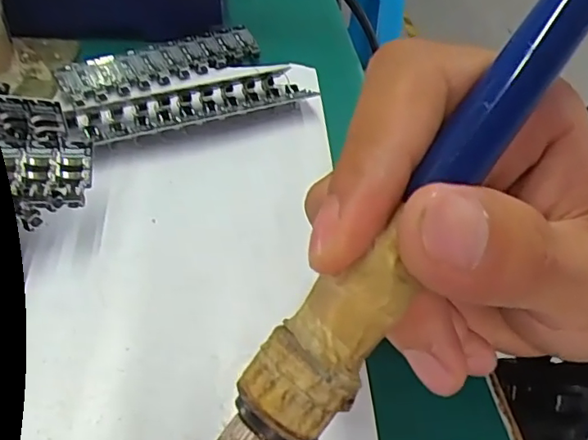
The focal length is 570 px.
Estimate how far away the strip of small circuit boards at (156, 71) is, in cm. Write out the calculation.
Endpoints: (59, 90), (256, 42)
True size ≈ 10.5 cm
Size in pixels = √((256 − 59)² + (90 − 42)²) = 203 px
Depth = focal length × true size ÷ size in pixels = 570 × 10.5 ÷ 203 = 29.5 cm
